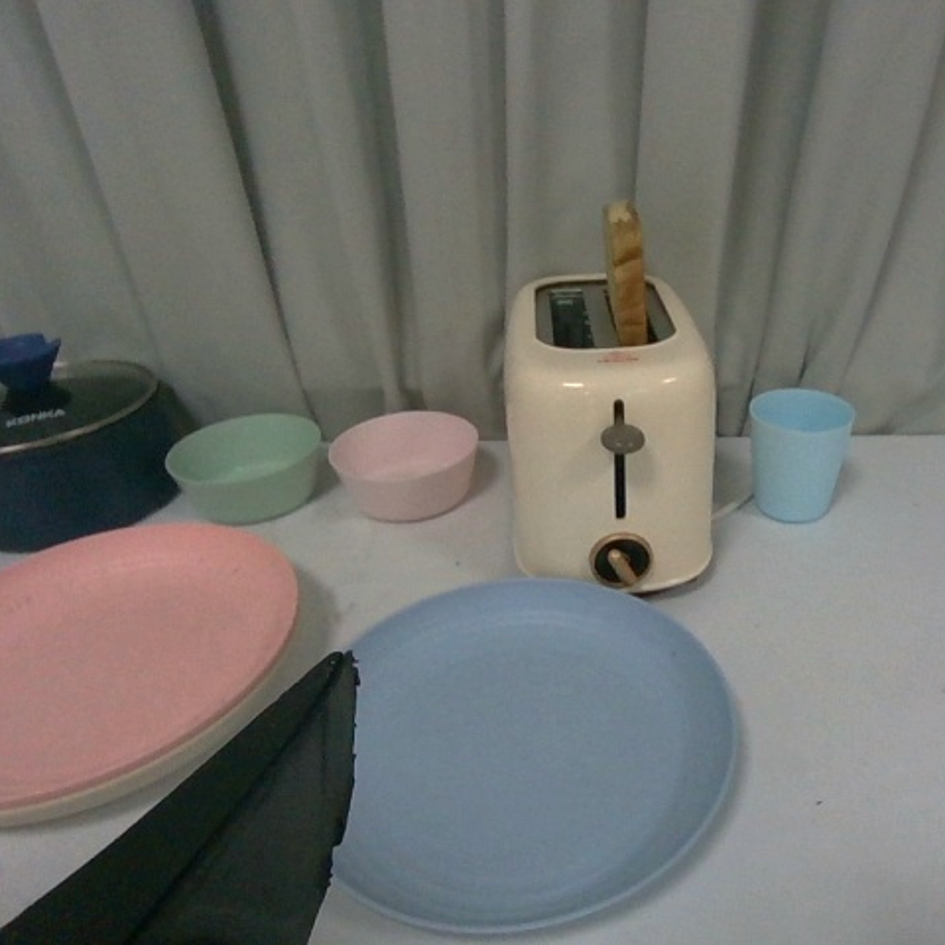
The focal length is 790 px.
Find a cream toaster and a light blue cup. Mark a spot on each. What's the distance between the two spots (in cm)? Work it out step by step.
Cream toaster: at (611, 422), depth ≈ 44.6 cm
Light blue cup: at (804, 441), depth ≈ 55.5 cm
Gap in the image plane ≈ 14.1 cm
Depth gap = 55.5 − 44.6 = 10.9 cm
Total distance = √(gap in the image plane² + depth gap²) = √(14.1² + 10.9²) = 17.8 cm
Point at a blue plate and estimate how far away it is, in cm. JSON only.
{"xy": [546, 723], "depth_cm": 42.8}
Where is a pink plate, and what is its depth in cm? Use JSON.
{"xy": [103, 658], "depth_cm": 47.5}
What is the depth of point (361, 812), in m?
0.38
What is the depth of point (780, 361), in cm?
66.0
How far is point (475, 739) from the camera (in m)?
0.42
